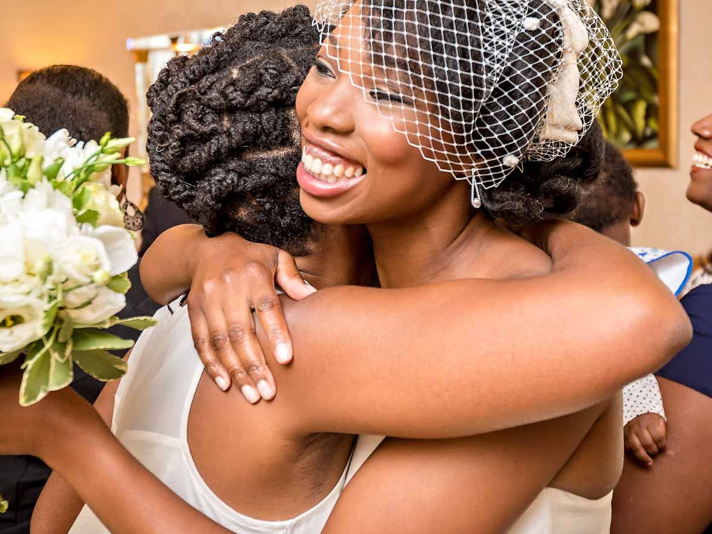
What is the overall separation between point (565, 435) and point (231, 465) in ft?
1.32

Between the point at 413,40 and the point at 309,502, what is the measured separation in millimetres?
584

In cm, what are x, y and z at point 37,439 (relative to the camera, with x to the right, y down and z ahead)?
(-37, 20, 114)

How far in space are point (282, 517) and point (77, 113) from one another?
128 centimetres

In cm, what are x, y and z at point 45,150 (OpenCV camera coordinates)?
(-38, -14, 118)

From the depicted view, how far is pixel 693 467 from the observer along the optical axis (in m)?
1.67

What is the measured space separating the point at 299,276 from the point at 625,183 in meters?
1.61

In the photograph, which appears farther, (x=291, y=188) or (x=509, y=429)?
(x=291, y=188)

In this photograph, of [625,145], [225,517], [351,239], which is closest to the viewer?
[225,517]

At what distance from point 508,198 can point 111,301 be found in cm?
52

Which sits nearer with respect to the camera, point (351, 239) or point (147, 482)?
point (147, 482)

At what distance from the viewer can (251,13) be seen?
1407mm

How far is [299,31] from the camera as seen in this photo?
4.70 feet

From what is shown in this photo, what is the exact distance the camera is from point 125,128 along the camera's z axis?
2398 mm

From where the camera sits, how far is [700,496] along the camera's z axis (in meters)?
1.68

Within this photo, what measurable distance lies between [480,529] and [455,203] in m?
0.43

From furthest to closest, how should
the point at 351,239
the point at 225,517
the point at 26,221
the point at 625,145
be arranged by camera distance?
1. the point at 625,145
2. the point at 351,239
3. the point at 225,517
4. the point at 26,221

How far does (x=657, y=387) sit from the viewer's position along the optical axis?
5.66 ft

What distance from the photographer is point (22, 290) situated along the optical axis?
1006 mm

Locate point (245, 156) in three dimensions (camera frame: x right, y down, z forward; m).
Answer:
(-0.15, -0.15, 1.34)

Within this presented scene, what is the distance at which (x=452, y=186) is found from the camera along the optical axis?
4.31 ft

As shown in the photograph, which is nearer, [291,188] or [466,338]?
[466,338]

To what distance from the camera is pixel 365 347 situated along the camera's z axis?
109 centimetres
